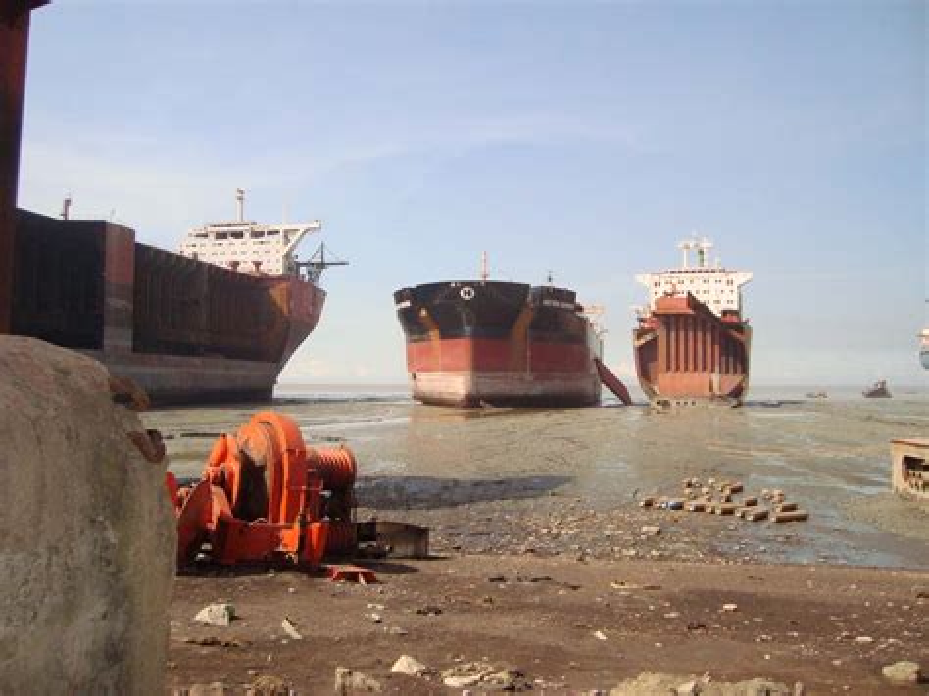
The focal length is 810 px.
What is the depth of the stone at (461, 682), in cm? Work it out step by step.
Opposite edges: (442, 681), (480, 680)
True span ≈ 17.1 cm
Span in pixels = √((480 - 442)² + (681 - 680)²) = 38 px
Distance = focal length · true span / span in pixels = 810 · 17.1 / 38 = 364.5 cm
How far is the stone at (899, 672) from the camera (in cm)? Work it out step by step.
Opposite edges: (880, 672), (922, 672)
True span ≈ 19.8 cm
Span in pixels = 922 - 880 = 42 px
Distance = focal length · true span / span in pixels = 810 · 19.8 / 42 = 381.9 cm
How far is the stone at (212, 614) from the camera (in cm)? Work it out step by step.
Opposite edges: (193, 615), (236, 615)
True span ≈ 24.8 cm
Span in pixels = 236 - 193 = 43 px
Distance = focal length · true span / span in pixels = 810 · 24.8 / 43 = 467.2 cm
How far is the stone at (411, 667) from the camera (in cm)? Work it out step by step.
Opposite edges: (392, 664), (428, 670)
True span ≈ 17.3 cm
Span in pixels = √((428 - 392)² + (670 - 664)²) = 36 px
Distance = focal length · true span / span in pixels = 810 · 17.3 / 36 = 389.2 cm
